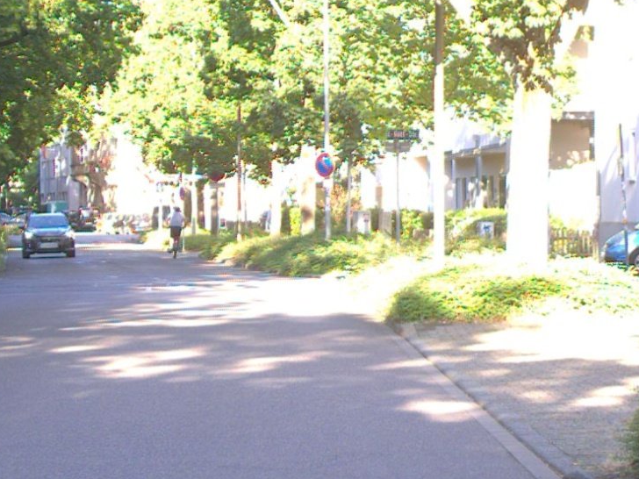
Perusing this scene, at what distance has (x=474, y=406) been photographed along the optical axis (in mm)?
23624

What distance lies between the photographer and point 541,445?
20016 millimetres

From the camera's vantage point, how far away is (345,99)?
76.1m

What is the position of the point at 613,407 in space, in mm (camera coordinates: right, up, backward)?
(2257, -1283, -23134)

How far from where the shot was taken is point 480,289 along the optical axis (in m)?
37.0

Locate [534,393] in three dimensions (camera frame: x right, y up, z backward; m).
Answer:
(1.77, -1.26, -24.78)

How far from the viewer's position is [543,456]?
1928 centimetres

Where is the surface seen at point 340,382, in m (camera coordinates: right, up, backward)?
(0.18, -1.25, -26.32)

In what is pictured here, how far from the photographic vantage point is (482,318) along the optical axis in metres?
36.3

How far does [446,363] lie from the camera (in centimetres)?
2944

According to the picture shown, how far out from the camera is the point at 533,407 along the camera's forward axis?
23.4m

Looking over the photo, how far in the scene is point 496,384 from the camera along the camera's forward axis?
26.1 metres
